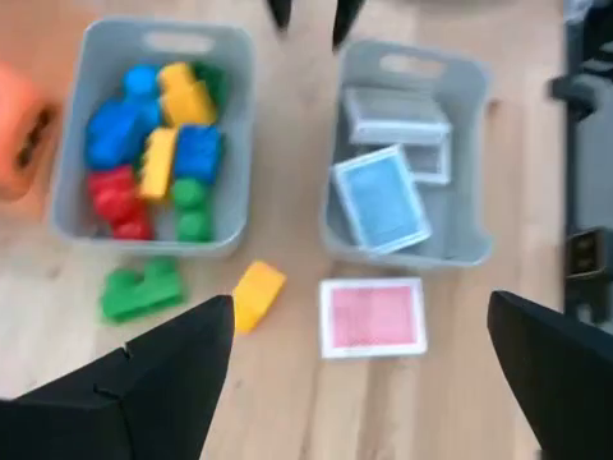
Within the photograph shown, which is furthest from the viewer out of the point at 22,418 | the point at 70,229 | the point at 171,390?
the point at 70,229

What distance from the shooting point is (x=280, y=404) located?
0.347m

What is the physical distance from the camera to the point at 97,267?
14.44 inches

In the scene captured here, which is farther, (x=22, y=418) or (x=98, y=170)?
(x=98, y=170)

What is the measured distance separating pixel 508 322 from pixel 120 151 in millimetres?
327

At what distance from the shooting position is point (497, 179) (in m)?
0.429

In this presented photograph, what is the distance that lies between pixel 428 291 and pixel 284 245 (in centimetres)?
14.3

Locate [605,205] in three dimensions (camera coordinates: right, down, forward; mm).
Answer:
(1035, -86, 1382)

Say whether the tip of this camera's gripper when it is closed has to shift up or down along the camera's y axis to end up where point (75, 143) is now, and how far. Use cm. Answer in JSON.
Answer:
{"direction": "up", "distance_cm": 8.7}

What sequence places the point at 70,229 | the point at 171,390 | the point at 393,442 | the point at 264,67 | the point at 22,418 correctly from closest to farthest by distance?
the point at 22,418 → the point at 171,390 → the point at 70,229 → the point at 393,442 → the point at 264,67

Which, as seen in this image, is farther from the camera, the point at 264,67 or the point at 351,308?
the point at 264,67

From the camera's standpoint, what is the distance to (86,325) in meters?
0.352

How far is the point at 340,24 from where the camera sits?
28.0 cm

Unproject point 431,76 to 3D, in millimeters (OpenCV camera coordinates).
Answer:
(119, -147, 392)

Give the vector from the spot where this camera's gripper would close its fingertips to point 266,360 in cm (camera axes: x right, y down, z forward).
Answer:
(-4.8, 9.2, 24.7)

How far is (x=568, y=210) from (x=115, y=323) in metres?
0.457

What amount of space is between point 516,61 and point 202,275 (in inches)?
16.80

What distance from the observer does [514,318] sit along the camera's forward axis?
0.091 metres

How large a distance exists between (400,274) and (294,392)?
0.143 m

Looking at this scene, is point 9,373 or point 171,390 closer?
point 171,390

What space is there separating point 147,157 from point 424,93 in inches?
10.71

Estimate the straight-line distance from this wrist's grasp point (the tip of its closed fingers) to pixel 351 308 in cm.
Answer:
25.5

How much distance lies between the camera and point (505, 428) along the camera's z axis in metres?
0.357

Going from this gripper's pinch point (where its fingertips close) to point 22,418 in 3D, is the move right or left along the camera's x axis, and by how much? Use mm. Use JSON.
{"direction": "left", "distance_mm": 44}

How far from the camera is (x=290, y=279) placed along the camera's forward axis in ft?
1.244

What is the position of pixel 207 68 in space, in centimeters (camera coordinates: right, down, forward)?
(-9.0, -14.8, 38.3)

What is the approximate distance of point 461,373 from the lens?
1.206 ft
